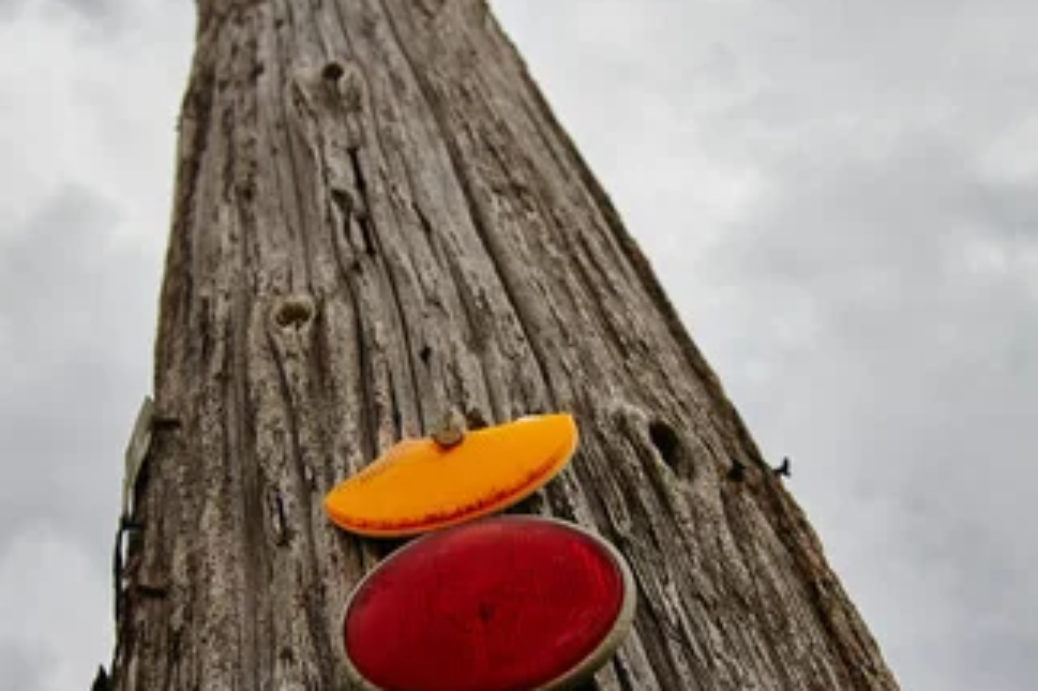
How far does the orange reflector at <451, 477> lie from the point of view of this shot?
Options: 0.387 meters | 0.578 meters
0.387 meters
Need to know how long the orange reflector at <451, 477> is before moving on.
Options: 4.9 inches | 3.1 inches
3.1 inches
